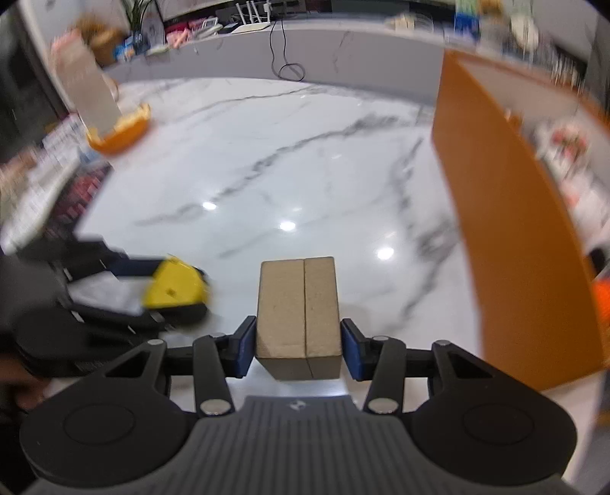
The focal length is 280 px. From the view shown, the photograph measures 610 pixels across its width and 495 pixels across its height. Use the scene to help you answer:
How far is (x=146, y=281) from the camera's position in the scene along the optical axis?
0.242 m

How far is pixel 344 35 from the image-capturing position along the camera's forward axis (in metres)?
0.990

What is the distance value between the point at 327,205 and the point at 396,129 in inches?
6.16

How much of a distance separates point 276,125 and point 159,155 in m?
0.174

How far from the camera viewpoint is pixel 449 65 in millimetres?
197

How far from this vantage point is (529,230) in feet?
0.374

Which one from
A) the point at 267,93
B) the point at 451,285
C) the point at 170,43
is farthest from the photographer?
the point at 170,43

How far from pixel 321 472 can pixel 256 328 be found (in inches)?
3.86

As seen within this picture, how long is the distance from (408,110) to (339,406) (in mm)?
397

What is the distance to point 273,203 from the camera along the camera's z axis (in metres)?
0.271

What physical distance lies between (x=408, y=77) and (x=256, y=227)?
1241 millimetres

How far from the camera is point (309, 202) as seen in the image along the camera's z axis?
26.5 cm

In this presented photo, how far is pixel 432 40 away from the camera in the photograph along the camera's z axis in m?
0.854

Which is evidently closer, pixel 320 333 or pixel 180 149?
pixel 320 333

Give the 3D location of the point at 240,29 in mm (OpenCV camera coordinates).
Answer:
(-325, -1228, 1155)

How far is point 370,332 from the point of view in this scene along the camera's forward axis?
19.3 centimetres

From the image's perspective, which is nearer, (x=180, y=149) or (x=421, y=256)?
(x=421, y=256)

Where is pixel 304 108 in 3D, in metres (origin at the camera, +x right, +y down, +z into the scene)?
(0.006, -0.210, 0.367)

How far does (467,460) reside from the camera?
3.5 centimetres

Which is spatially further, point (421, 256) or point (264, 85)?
point (264, 85)

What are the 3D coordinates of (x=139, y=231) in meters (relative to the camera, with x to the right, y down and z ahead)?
(-0.178, -0.027, 0.279)

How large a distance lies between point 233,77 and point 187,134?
1.345 metres

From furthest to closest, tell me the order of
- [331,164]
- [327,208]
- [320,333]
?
[331,164], [327,208], [320,333]
